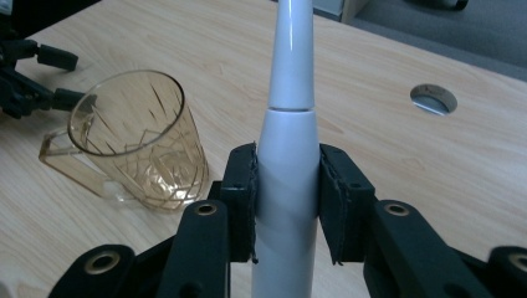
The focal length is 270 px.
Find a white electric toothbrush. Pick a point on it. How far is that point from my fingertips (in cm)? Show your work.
Where the fingertips would meet: at (284, 164), depth: about 11.2 cm
White electric toothbrush: at (287, 145), depth: about 8.5 cm
Ahead = object depth - fingertip depth = 8.5 - 11.2 = -2.7 cm
Right of the fingertips: about -0.1 cm
Down from the fingertips: about -0.7 cm
Straight-line distance = sqrt(ahead^2 + right^2 + down^2) = sqrt((-2.7)^2 + (-0.1)^2 + (-0.7)^2) = 2.8 cm
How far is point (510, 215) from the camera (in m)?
0.227
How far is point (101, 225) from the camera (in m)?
0.238
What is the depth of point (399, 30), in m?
1.388
